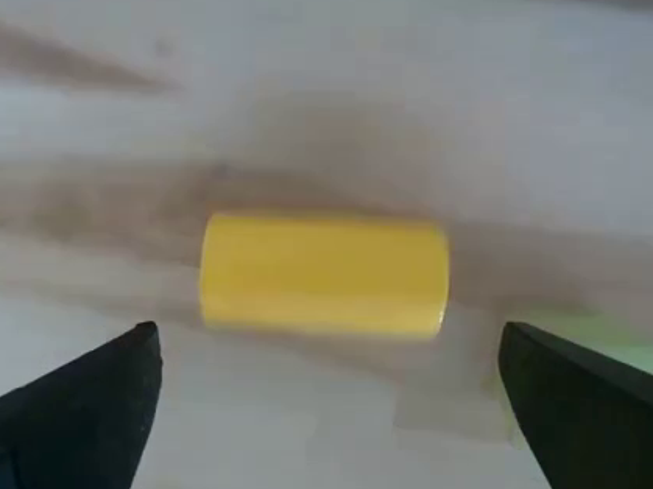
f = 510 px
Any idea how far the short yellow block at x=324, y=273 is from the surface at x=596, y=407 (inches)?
About 2.5 in

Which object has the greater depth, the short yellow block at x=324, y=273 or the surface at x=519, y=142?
The surface at x=519, y=142

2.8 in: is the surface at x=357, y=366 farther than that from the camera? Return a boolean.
True

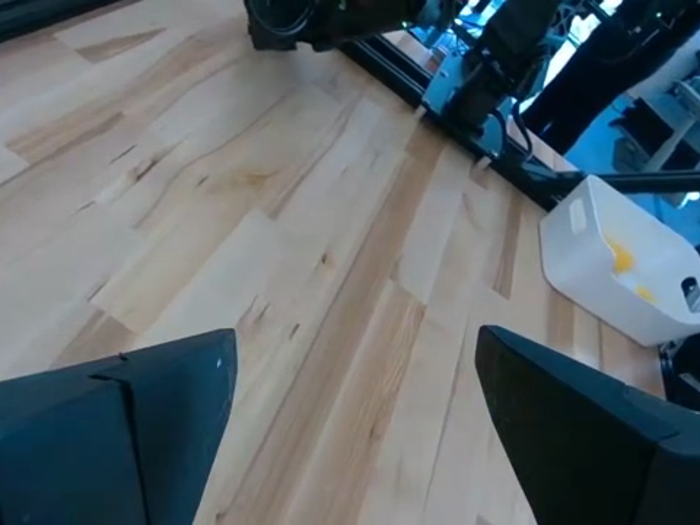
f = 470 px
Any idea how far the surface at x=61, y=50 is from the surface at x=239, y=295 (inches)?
About 10.0 in

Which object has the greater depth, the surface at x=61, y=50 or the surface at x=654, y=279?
The surface at x=654, y=279

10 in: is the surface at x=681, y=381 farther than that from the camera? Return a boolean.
True

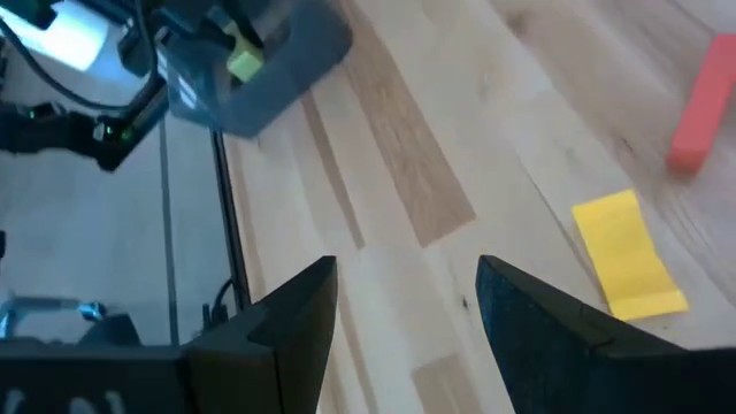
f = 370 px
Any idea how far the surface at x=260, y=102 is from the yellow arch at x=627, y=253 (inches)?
About 13.5 in

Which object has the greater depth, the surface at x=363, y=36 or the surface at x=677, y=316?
The surface at x=363, y=36

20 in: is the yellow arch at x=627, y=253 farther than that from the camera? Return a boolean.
False

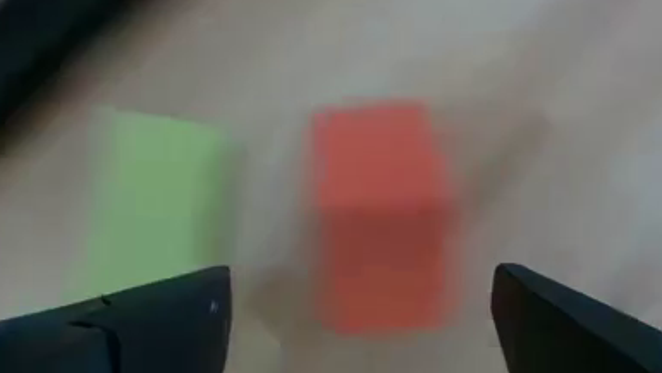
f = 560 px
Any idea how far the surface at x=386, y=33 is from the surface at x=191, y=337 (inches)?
About 3.9 in

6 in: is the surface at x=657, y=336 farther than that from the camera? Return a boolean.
False

